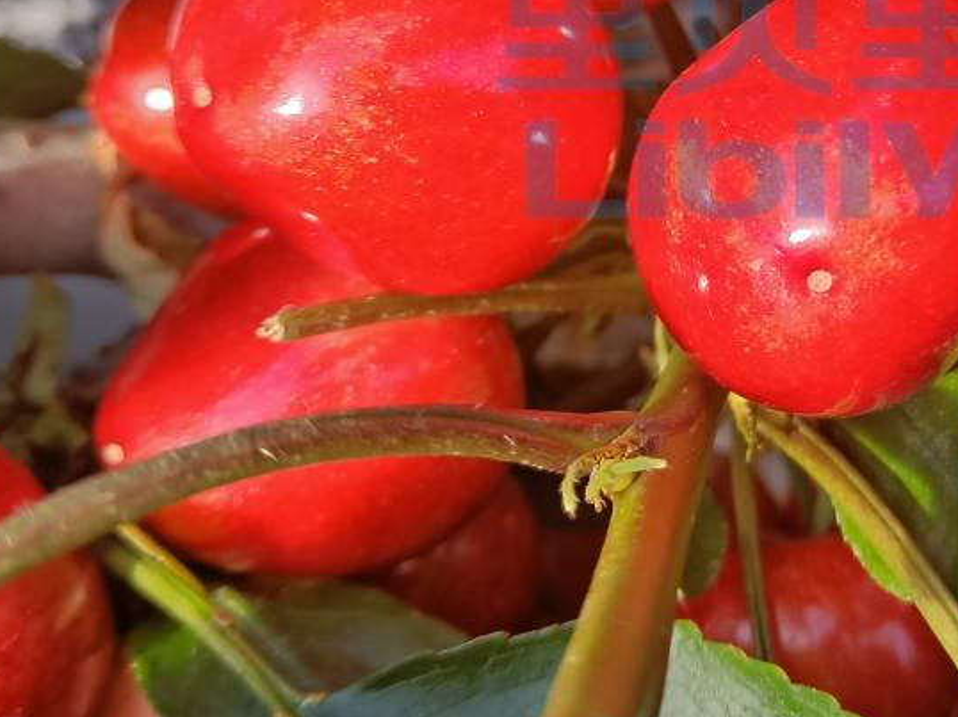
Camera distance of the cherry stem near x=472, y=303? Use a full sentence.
The cherry stem near x=472, y=303 lies at roughly 0.138 metres from the camera.
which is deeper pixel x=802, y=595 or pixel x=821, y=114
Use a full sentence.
Between pixel x=802, y=595 and pixel x=821, y=114, the one lying at greater depth is pixel x=802, y=595.
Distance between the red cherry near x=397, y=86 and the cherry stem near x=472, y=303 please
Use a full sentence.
The cherry stem near x=472, y=303 lies at a distance from the red cherry near x=397, y=86 of about 0.014 metres.
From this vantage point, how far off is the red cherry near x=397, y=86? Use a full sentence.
From the lens, the red cherry near x=397, y=86 is about 0.133 metres away.
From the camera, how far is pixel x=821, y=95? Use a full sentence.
In this image, the depth of pixel x=821, y=95 is roughly 0.125 metres.
